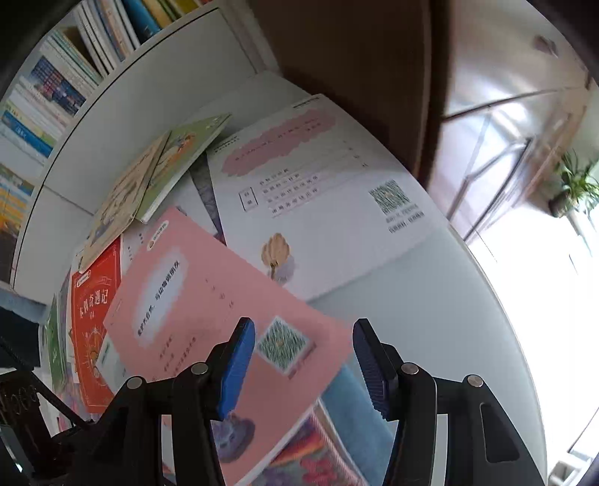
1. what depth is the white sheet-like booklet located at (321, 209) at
7.5 in
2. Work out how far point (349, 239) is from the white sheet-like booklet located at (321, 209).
1.4 in
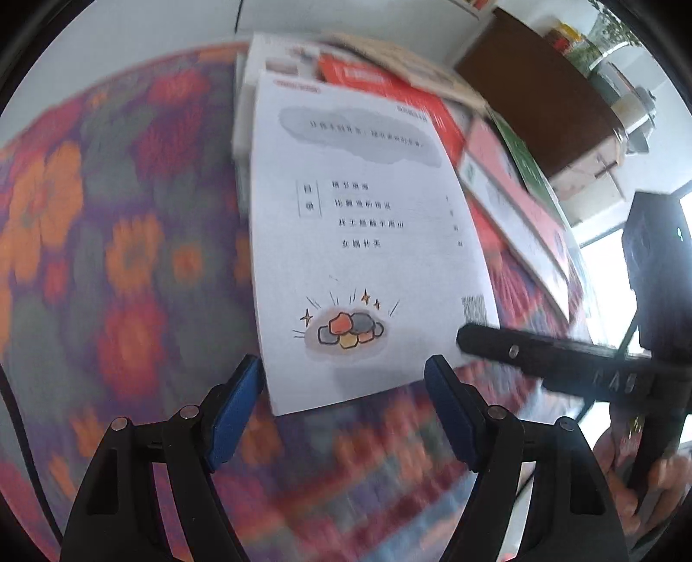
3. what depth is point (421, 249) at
6.3 in
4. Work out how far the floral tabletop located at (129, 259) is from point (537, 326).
13.3 in
